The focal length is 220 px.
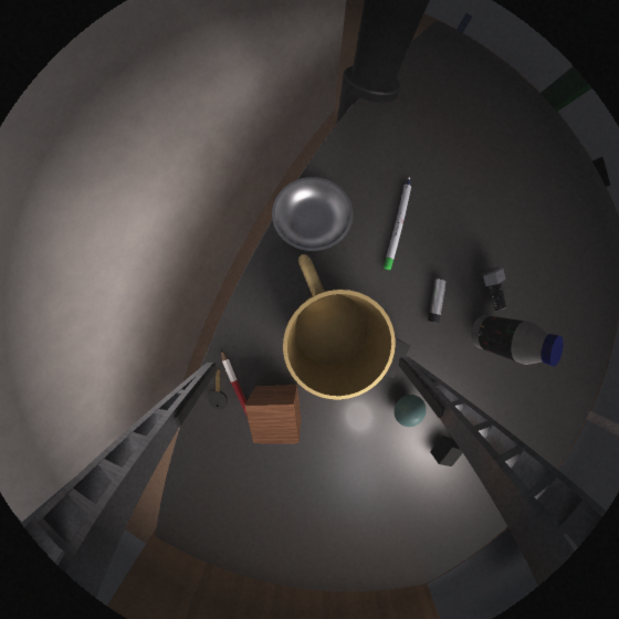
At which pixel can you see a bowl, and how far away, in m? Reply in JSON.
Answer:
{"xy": [312, 213], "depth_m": 0.230}

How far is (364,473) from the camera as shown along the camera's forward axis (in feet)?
0.847

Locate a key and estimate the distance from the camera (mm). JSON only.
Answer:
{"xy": [218, 395], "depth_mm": 248}

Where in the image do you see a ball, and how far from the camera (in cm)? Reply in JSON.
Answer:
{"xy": [410, 410], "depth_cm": 21.3}

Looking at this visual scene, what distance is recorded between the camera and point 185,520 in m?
0.281

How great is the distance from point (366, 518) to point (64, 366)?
0.693 m

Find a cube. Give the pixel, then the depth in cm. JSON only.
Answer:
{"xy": [274, 415], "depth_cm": 20.1}

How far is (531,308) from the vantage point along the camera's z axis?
0.236 metres

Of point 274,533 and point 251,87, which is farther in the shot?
point 251,87

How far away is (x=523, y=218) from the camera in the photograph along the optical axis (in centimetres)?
22.5

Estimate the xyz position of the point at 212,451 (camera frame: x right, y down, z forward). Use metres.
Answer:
(-0.141, 0.207, 0.259)

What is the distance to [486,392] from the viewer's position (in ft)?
0.810

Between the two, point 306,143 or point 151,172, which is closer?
point 151,172

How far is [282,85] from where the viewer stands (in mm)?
461

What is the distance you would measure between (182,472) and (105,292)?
1.334ft

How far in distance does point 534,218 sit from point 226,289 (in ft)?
3.749

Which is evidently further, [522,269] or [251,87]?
[251,87]

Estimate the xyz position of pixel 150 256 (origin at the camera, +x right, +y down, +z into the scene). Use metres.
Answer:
(-0.407, -0.135, 0.463)

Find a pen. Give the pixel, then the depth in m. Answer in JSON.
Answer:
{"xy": [398, 226], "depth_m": 0.225}

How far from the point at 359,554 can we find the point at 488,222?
2.317 ft

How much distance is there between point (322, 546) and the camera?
0.278 metres

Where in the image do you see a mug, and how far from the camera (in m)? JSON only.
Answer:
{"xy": [337, 341], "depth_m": 0.240}

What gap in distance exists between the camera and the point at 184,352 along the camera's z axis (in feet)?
3.095
